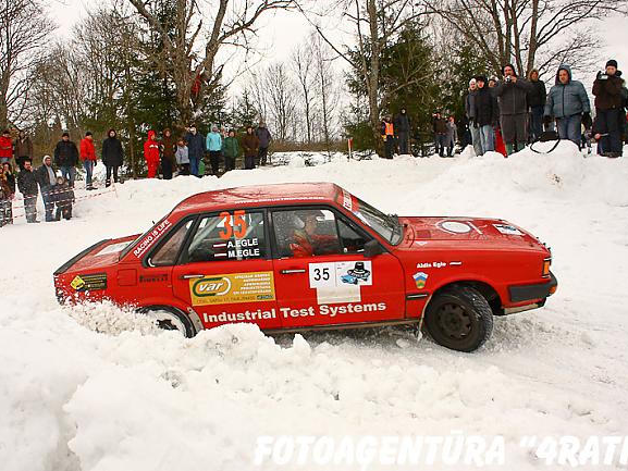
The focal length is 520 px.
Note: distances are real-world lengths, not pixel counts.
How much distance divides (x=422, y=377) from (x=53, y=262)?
7.20 metres

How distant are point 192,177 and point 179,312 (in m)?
11.8

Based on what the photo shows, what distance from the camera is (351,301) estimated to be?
4.82m

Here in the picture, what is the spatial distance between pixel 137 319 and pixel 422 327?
2.78m

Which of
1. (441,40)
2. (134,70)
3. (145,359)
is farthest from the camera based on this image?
(441,40)

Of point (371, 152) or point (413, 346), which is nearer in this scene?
point (413, 346)

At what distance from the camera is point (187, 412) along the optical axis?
9.56 ft

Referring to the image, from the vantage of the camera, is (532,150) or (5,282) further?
(532,150)

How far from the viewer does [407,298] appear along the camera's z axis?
4.80m

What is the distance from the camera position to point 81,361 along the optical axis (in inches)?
118

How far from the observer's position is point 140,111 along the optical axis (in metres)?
19.9

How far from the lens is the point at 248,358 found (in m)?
4.02

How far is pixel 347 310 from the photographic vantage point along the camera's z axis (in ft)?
15.9

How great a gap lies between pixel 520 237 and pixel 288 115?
1815 inches

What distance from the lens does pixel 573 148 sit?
1021 cm

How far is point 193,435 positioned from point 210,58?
18.8 metres

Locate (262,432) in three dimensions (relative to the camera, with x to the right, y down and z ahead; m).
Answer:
(-0.30, 1.14, 3.00)

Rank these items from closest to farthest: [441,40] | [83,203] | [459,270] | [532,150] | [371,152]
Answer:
[459,270] → [532,150] → [83,203] → [371,152] → [441,40]

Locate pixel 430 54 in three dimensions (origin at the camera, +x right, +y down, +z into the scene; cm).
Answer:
(540, -838, 2421)

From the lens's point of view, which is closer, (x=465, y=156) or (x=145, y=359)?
(x=145, y=359)

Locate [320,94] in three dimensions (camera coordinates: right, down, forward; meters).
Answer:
(0.58, -12.87, 47.16)

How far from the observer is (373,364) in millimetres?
4438

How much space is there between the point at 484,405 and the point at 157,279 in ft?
9.97
